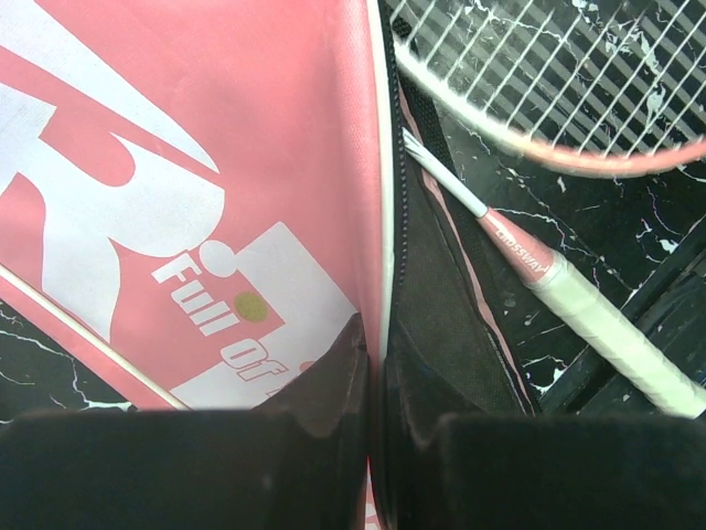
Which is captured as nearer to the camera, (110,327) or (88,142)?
(88,142)

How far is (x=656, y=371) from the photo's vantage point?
0.892ft

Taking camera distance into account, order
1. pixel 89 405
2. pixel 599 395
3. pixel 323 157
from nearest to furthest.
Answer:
pixel 323 157, pixel 89 405, pixel 599 395

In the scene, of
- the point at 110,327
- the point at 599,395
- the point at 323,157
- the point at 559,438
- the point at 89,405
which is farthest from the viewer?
the point at 599,395

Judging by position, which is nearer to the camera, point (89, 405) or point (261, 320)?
point (261, 320)

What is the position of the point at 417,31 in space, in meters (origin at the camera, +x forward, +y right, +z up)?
(0.207, 0.028, 0.101)

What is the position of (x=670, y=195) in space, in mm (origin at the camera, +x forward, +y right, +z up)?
(257, 179, 39)

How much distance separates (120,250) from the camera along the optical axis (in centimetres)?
20.7

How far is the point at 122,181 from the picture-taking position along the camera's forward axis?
196 mm

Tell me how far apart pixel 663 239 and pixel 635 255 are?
0.75 inches

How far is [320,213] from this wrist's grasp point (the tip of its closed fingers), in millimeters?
58

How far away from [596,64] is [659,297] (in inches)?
5.97

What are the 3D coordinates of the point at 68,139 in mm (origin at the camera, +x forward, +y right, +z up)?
(190, -109, 48)

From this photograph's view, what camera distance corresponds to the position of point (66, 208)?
0.200m

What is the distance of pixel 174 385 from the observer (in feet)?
0.759

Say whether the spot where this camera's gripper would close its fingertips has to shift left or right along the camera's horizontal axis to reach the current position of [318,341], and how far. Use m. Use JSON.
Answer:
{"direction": "left", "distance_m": 0.023}

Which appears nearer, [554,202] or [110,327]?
[110,327]

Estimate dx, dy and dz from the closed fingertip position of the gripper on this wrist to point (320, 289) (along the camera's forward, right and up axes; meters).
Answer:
(0.054, -0.021, 0.009)

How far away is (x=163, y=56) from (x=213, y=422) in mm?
180

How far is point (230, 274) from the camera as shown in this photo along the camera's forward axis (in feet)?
0.682

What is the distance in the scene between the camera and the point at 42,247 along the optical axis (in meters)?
0.206

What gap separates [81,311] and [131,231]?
1.85 inches

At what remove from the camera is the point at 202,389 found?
23.1cm

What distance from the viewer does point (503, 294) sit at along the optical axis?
26.1 cm

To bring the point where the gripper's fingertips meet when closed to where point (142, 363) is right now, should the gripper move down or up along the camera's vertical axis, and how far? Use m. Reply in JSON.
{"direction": "down", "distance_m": 0.027}

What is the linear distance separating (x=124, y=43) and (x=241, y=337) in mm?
123

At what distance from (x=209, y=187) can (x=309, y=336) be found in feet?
0.248
